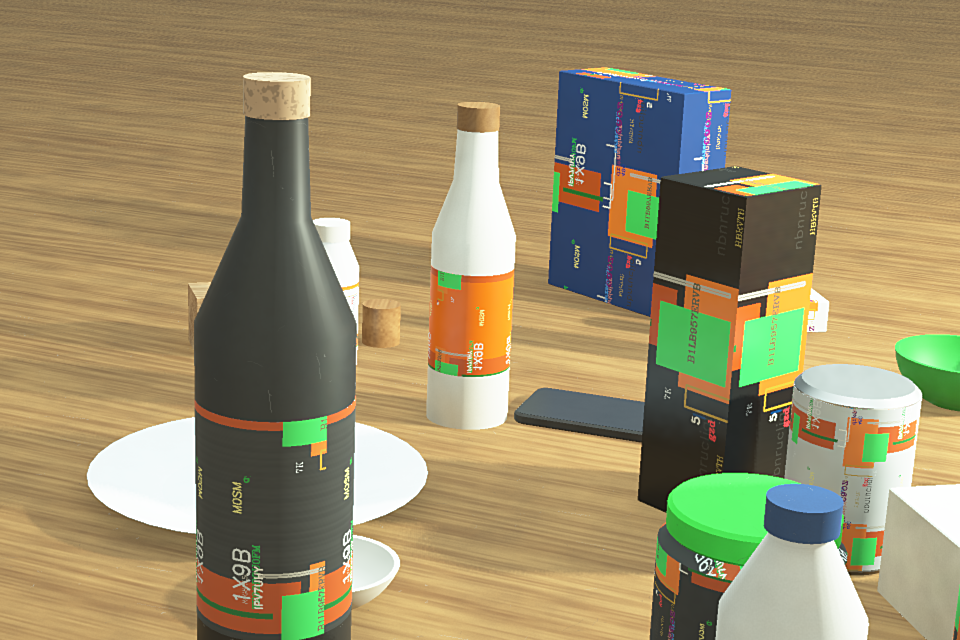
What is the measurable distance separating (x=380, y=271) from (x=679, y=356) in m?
0.636

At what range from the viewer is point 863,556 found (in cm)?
94.7

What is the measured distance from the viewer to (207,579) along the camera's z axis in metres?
0.768

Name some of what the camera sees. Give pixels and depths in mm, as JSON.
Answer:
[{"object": "cylinder", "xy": [381, 323], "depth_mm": 1346}]

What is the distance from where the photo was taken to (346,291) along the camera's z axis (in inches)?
50.11

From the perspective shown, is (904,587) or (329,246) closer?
(904,587)

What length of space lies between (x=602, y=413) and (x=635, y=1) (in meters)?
3.674

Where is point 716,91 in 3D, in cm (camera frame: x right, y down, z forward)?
(20.9, -20.2, 142.6)

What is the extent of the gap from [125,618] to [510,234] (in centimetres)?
41.5

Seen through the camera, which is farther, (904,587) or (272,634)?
(904,587)

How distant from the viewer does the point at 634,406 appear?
3.962 feet

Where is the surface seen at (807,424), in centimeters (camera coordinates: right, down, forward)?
(19.1, 6.1, 94.3)

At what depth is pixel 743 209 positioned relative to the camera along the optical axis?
0.946m

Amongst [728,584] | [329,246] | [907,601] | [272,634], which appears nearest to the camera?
[728,584]

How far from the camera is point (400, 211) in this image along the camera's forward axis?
186.2 centimetres

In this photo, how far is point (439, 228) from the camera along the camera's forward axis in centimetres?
114.5

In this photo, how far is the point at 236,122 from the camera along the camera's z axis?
240.7 centimetres

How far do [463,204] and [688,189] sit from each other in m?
0.209
